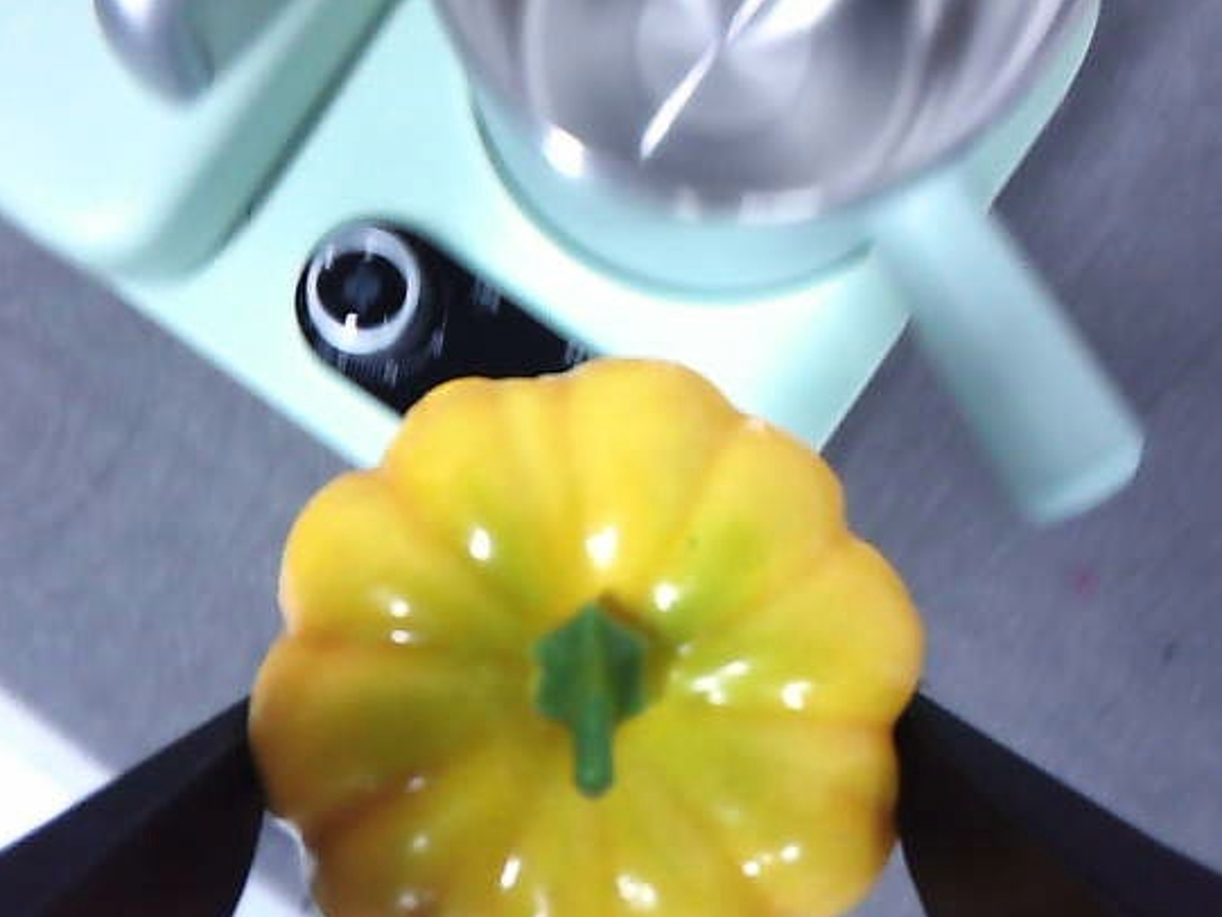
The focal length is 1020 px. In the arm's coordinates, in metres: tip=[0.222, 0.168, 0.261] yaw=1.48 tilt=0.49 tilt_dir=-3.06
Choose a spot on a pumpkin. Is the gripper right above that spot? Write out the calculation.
Pumpkin: pixel (586, 692)
Spot straight below the gripper: (584, 726)
Error right in the picture ≈ 0.002 m
Error up in the picture ≈ 0.006 m
Picture right, in the arm's axes = (cos(yaw), sin(yaw)) = (cos(1.48), sin(1.48)) = (0.091, 0.996)
Picture up, in the arm's axes = (-sin(yaw), cos(yaw)) = (-0.996, 0.091)
Move = error right × picture right + error up × picture up = 0.002 × (0.091, 0.996) + 0.006 × (-0.996, 0.091) = (-0.006, 0.003) m
Target = tip + move = (0.222, 0.168) + (-0.006, 0.003) = (0.216, 0.171) m
Distance to move = √((-0.006)² + 0.003²) = 0.007 m
Lined up (within 0.02 m)? 0.007 < 0.02, so yes
